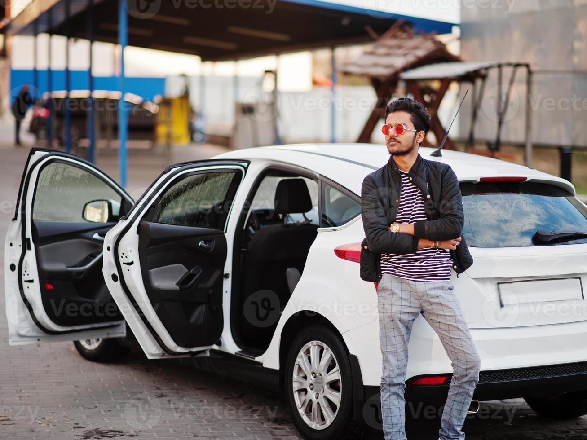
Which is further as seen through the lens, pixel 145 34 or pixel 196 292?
pixel 145 34

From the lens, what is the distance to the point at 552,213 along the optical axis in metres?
4.60

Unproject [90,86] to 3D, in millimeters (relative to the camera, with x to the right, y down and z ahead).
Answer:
(-4890, -3214, 20609)

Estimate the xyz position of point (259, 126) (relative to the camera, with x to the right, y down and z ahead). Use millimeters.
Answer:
(-1063, -2956, 26953)

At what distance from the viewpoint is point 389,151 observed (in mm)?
4180

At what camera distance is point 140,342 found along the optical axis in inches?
206

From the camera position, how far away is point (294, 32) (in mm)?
22734

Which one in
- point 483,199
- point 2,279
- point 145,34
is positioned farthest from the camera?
point 145,34

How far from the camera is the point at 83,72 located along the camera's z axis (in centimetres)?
4434

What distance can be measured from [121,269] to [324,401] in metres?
1.51

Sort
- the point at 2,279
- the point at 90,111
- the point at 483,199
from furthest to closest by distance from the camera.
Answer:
the point at 90,111, the point at 2,279, the point at 483,199

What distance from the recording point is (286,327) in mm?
4937

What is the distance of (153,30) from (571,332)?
2099 cm

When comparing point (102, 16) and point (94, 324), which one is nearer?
point (94, 324)

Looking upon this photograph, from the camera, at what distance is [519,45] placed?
14969mm

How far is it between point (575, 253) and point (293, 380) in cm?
168

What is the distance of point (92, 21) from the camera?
19625 millimetres

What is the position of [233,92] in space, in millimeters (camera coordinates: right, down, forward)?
(-2639, -5645, 37719)

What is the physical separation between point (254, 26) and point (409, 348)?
61.7ft

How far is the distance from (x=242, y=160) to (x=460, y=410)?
7.59ft

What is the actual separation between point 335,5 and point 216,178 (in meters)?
13.2

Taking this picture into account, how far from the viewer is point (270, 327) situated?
5.61 metres
